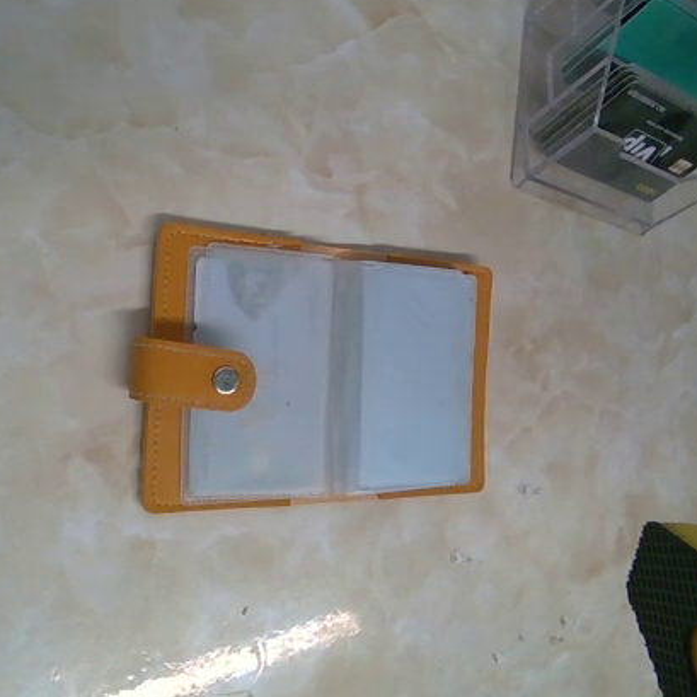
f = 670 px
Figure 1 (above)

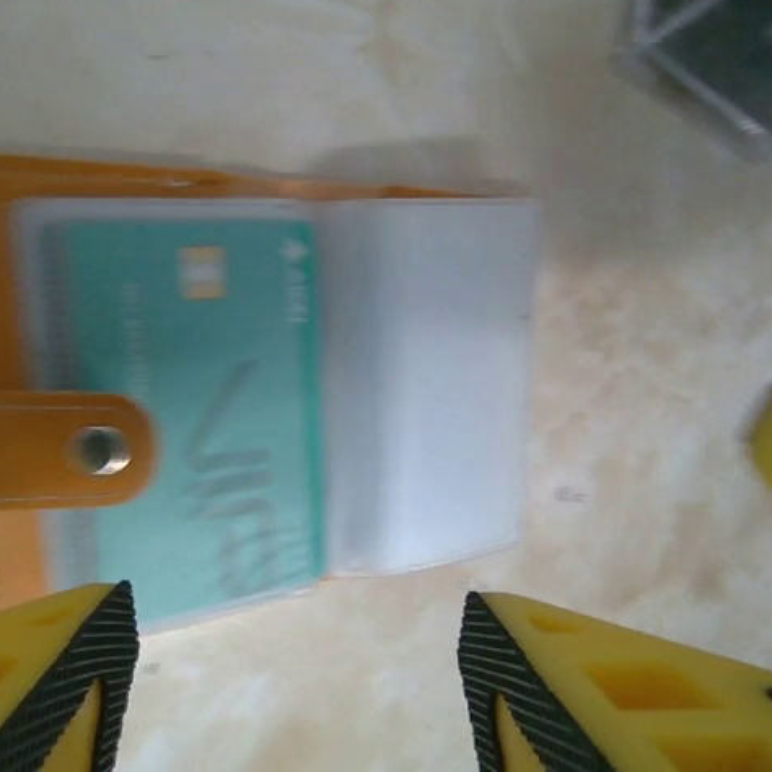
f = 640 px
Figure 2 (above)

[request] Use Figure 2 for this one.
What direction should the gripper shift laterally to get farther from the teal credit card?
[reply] Right
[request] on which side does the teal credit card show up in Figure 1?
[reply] Right
